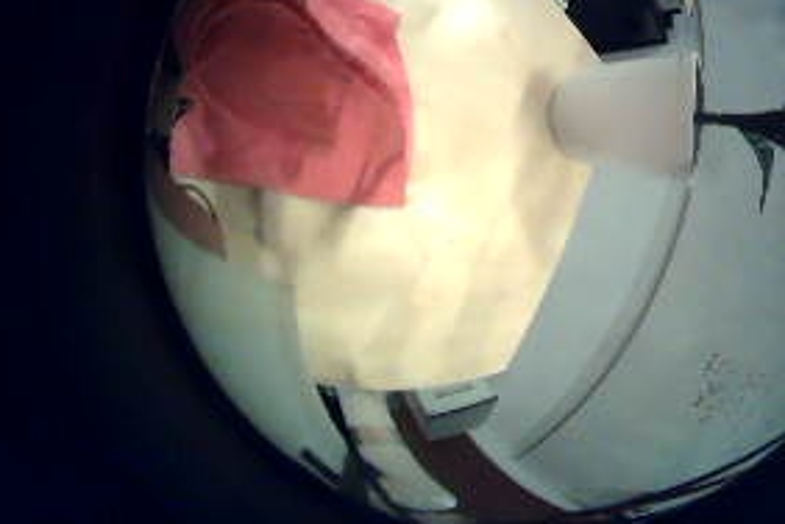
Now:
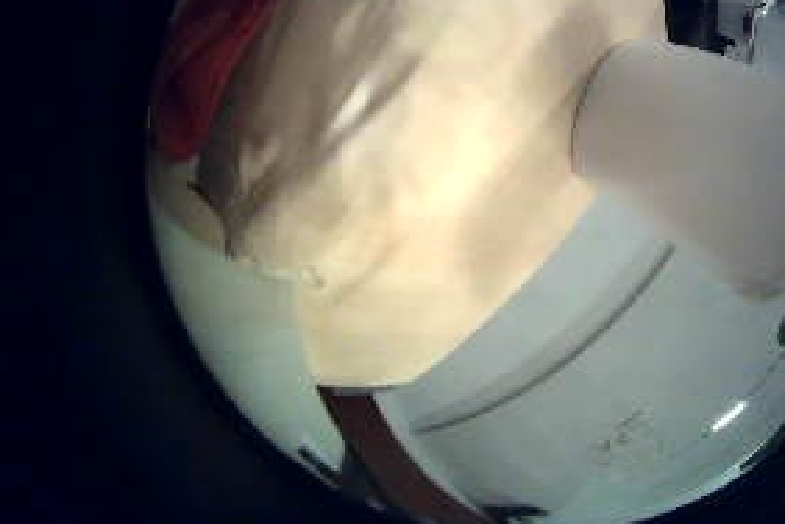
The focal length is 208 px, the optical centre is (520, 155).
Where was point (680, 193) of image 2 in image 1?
[605, 137]
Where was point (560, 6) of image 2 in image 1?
[523, 80]
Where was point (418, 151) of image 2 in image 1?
[489, 157]
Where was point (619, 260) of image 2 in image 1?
[648, 223]
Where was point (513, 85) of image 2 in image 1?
[516, 120]
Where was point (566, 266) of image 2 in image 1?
[608, 244]
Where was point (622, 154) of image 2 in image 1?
[576, 132]
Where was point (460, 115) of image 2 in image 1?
[500, 139]
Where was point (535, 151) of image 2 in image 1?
[537, 146]
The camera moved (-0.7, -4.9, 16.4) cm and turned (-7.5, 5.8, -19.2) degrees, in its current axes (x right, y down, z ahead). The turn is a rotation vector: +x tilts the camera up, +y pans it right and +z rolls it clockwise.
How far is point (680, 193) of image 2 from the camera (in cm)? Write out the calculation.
Same point in image 1: (605, 137)
Lens distortion: too large to triangulate
Estimated depth ≈ 11.1 cm
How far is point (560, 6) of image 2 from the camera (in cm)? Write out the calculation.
Same point in image 1: (523, 80)
Lens distortion: too large to triangulate
Estimated depth ≈ 11.4 cm
